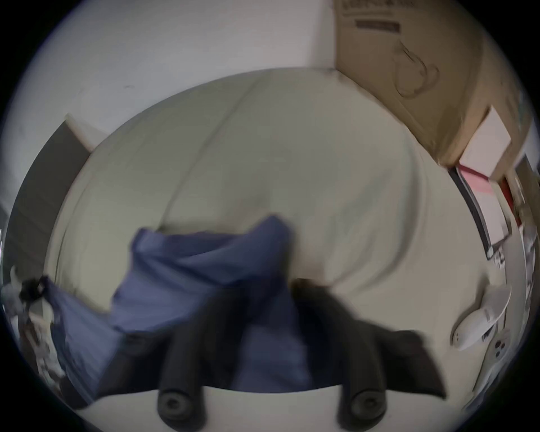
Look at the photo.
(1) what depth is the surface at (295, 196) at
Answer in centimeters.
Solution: 14.8
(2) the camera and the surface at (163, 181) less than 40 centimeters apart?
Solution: yep
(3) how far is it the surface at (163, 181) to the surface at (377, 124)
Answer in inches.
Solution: 13.9
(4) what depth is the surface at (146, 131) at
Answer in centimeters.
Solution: 30.7
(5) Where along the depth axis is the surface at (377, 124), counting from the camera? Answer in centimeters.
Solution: 20.8
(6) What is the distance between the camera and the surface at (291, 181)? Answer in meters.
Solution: 0.157
